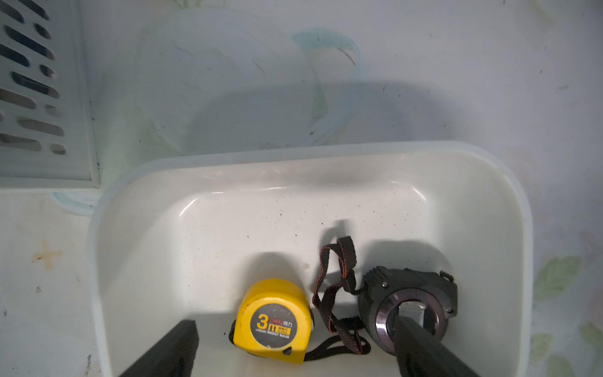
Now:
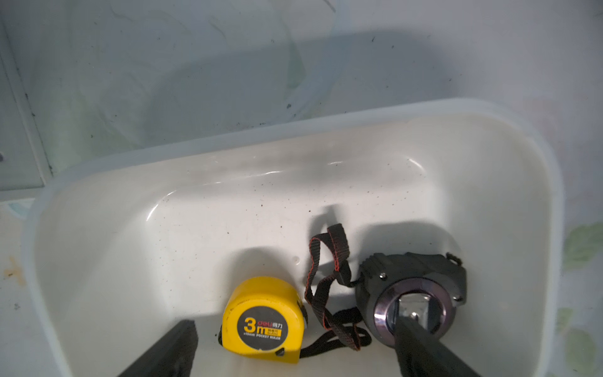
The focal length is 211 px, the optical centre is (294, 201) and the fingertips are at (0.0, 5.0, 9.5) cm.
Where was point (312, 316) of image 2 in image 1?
[319, 319]
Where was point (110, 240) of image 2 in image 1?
[146, 232]
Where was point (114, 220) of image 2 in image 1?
[153, 215]
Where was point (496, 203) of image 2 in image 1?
[481, 227]
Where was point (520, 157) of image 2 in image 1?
[499, 190]
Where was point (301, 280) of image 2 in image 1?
[309, 286]
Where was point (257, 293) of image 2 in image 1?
[271, 292]
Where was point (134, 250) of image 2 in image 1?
[163, 244]
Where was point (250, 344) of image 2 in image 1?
[260, 341]
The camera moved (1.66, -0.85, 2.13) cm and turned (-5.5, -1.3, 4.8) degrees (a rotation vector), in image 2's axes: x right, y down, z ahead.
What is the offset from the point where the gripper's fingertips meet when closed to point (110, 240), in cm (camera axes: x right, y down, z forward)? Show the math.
Match in image 1: (146, 232)
Lens distortion: small
Corrected for the turn = (146, 232) rotated by (5.5, 1.3, -4.8) degrees = (157, 223)
Disparity in x = 157 - 110 = 47 px
Pixels from centre = 157 - 294 = -137 px
Depth = (focal length * move right - pixels from centre * move ahead) / disparity = (211 * 1.66 - (-137) * 2.13) / 47 = (350.26 - (-291.81)) / 47 = 642.07 / 47 = 13.7 cm
Right of the camera ≈ -12.0 cm
Down from the camera ≈ 2.3 cm
Offset = (right, down, depth) - fingertips = (-12.0, 2.3, 13.7) - (0.0, 5.0, 9.5) = (-12.0, -2.7, 4.2) cm
Between the fingers? no
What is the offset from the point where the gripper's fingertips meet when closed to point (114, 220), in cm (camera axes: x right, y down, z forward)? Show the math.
Match in image 1: (153, 215)
Lens distortion: small
Corrected for the turn = (153, 215) rotated by (5.5, 1.3, -4.8) degrees = (161, 206)
Disparity in x = 161 - 114 = 47 px
Pixels from centre = 161 - 294 = -133 px
Depth = (focal length * move right - pixels from centre * move ahead) / disparity = (211 * 1.66 - (-133) * 2.13) / 47 = (350.26 - (-283.29)) / 47 = 633.55 / 47 = 13.5 cm
Right of the camera = (x - centre x) * depth / focal length = (114 - 294) * 13.5 / 211 = -11.5 cm
Down from the camera = (y - centre y) * depth / focal length = (220 - 201) * 13.5 / 211 = 1.2 cm
Offset = (right, down, depth) - fingertips = (-11.5, 1.2, 13.5) - (0.0, 5.0, 9.5) = (-11.5, -3.8, 4.0) cm
Between the fingers? no
